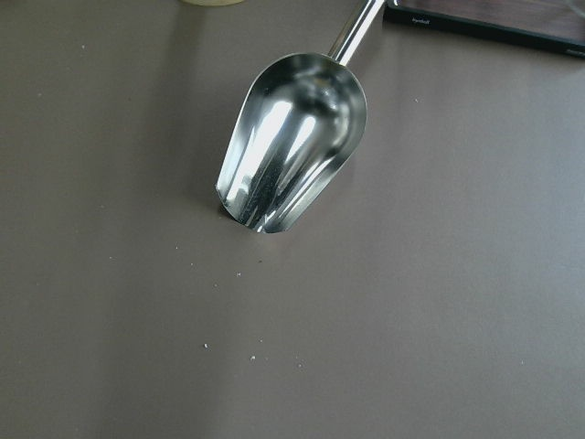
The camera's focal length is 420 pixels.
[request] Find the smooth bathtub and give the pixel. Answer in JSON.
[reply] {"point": null}
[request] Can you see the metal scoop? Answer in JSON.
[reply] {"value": true}
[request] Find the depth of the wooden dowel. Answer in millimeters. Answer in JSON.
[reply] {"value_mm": null}
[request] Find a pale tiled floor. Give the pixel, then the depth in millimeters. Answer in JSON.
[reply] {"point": null, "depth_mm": null}
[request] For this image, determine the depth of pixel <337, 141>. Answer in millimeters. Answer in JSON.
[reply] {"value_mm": 347}
